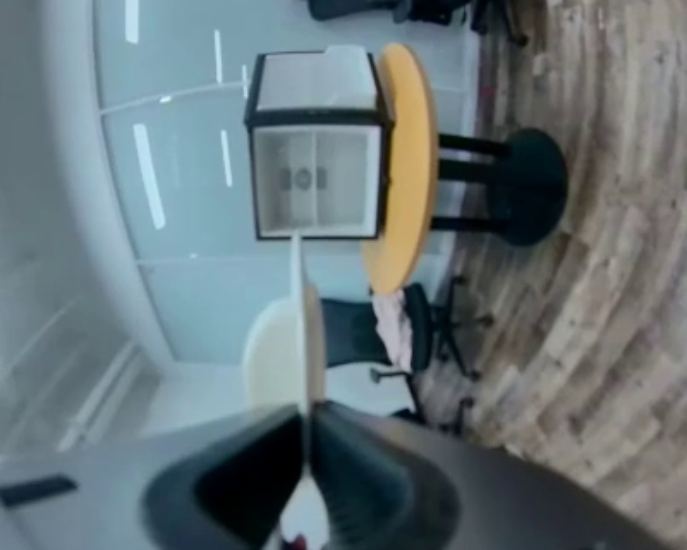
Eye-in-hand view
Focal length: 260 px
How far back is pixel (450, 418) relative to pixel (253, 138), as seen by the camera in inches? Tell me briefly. 36.9 in farther.
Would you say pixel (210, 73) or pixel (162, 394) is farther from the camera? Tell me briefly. Pixel (162, 394) sits farther back.
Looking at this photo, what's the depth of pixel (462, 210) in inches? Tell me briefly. It's roughly 63.9 in from the lens.
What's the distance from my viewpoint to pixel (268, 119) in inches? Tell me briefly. Approximately 27.4 in.
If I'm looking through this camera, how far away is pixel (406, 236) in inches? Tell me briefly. Depth: 29.1 in.
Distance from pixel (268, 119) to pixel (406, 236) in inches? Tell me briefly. I get 21.2 in.
